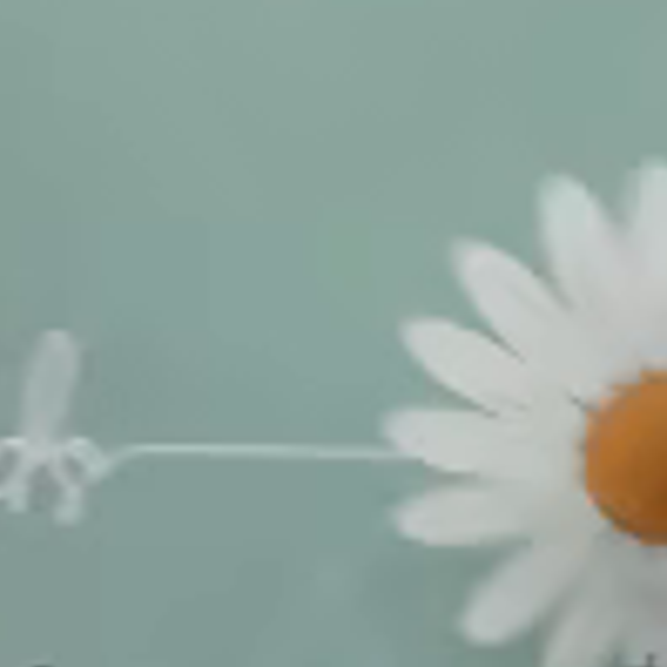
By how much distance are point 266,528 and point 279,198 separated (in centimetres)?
7.7

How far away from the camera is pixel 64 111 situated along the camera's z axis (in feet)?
1.07

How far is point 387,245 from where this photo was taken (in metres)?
0.33

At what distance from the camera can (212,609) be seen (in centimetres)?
35.9

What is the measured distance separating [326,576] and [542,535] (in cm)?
5.0

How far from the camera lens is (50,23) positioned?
1.050 ft

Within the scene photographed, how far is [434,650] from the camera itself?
0.35 metres

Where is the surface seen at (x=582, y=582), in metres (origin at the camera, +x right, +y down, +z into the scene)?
(0.056, 0.056, 0.344)

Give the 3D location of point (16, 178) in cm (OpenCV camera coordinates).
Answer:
(-6.8, -3.3, 33.2)

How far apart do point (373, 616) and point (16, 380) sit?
98 millimetres

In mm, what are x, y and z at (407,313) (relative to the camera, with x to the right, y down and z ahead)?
(16, -4, 329)

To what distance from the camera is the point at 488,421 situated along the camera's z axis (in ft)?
1.10

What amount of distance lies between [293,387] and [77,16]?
9.0 centimetres

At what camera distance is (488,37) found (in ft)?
1.01

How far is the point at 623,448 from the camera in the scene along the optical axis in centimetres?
33.1

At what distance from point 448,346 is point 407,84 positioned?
0.06m

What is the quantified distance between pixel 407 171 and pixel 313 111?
23mm

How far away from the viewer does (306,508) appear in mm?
347
